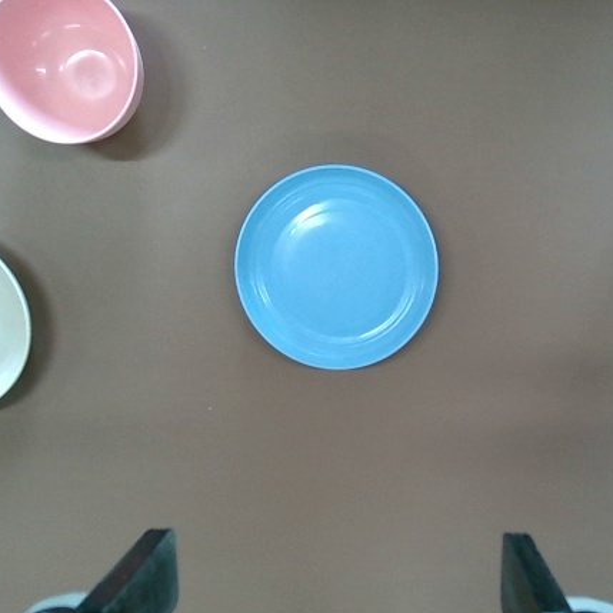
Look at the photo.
[request] Does the end effector need a leftward or rightward shift to align with the dusty blue plate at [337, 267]?
[reply] Left
[request] How far forward must the end effector still travel before its fingertips draw even with the dusty blue plate (centimetres)? No need to be exact. Write numbers in words.
[reply] Forty-one centimetres
